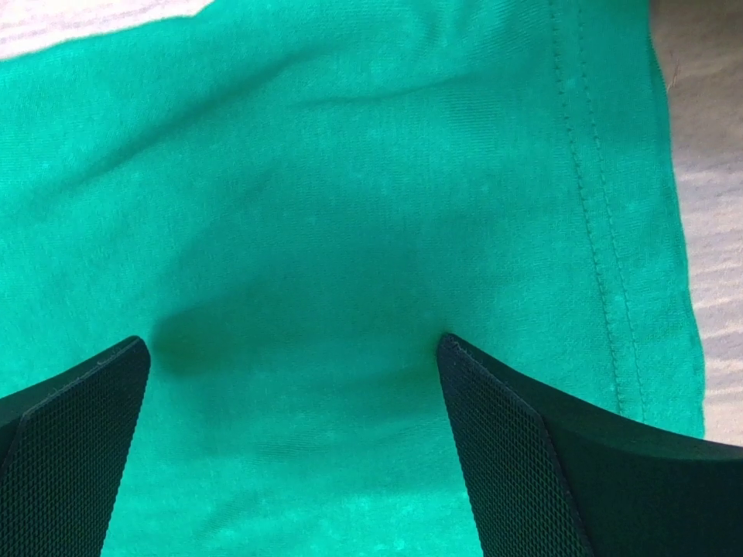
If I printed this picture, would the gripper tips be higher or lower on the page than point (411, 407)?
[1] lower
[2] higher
[2]
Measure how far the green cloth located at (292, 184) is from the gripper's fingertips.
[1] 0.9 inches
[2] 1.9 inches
[2]
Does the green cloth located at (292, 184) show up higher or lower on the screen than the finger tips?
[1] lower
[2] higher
[2]
